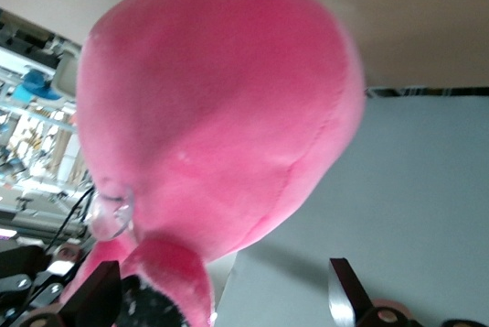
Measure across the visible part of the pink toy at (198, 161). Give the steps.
Actual size ≈ 16.9 cm
Opposite edges: (79, 78), (282, 220)
Size in the image = √((282 − 79)² + (220 − 78)²) = 248 px
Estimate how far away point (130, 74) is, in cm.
22.5
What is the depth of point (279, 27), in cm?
22.4
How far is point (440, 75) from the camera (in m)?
0.72
